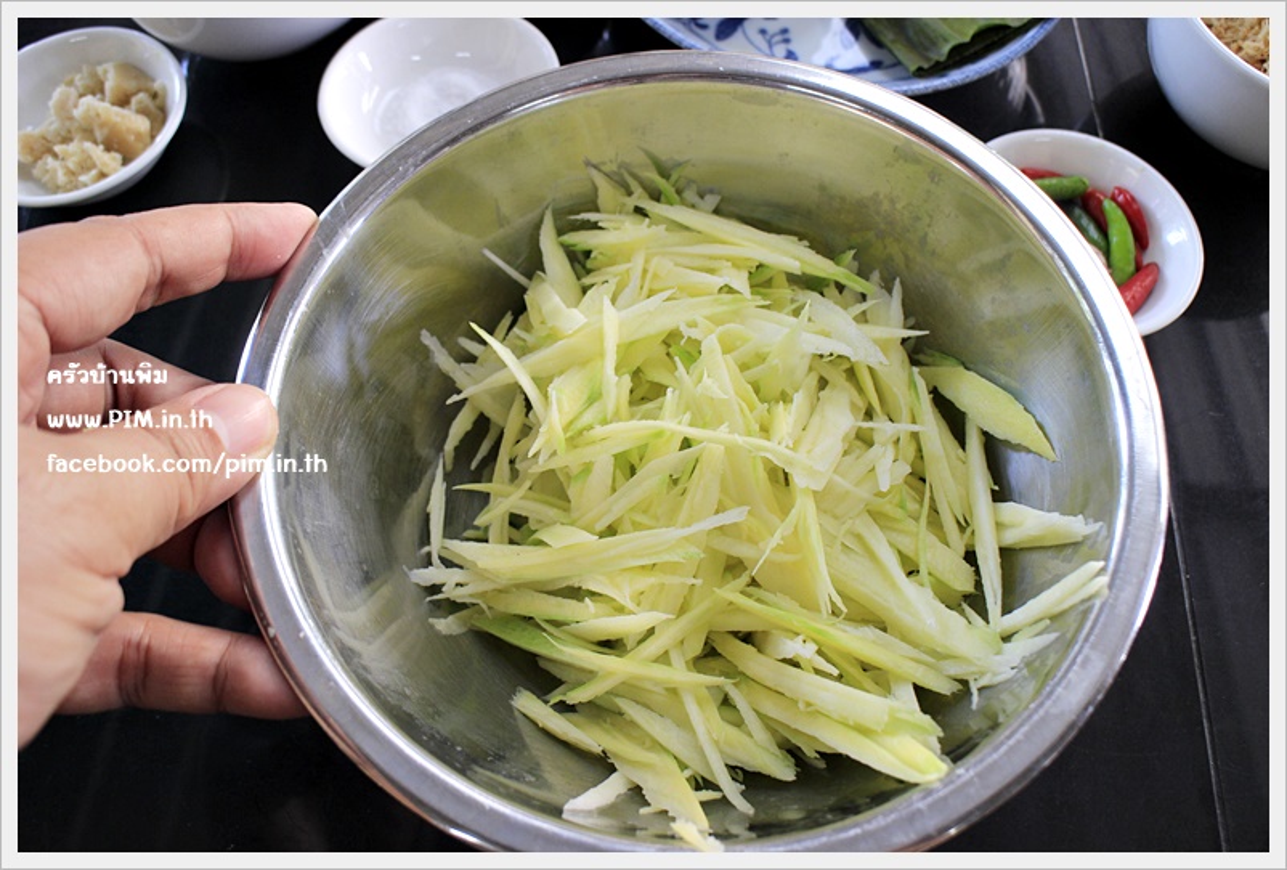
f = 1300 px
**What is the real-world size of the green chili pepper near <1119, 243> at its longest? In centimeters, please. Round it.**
around 3 centimeters

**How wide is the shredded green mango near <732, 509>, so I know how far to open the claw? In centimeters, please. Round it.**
Around 15 centimeters across.

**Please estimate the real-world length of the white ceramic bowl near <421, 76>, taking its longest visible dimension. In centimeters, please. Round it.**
close to 8 centimeters

